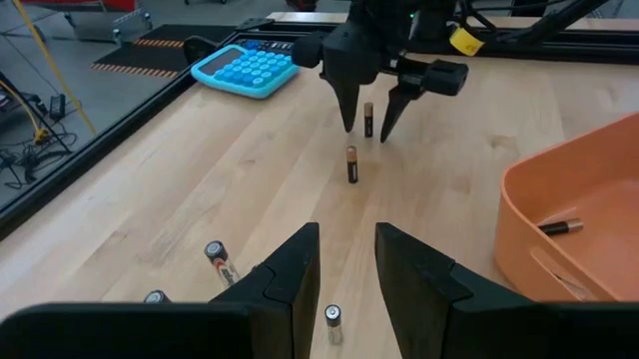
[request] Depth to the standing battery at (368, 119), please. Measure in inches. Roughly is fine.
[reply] It's roughly 15 inches from the lens.
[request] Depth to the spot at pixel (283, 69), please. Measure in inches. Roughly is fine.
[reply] It's roughly 20 inches from the lens.
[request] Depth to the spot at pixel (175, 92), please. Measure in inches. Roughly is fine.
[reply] It's roughly 20 inches from the lens.
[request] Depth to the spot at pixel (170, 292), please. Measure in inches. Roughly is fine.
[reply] It's roughly 11 inches from the lens.
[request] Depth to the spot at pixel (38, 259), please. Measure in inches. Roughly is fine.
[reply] It's roughly 12 inches from the lens.
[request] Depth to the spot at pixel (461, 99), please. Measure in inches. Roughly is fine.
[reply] It's roughly 17 inches from the lens.
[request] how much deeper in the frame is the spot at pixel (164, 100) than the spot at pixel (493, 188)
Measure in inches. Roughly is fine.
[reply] 7 inches.
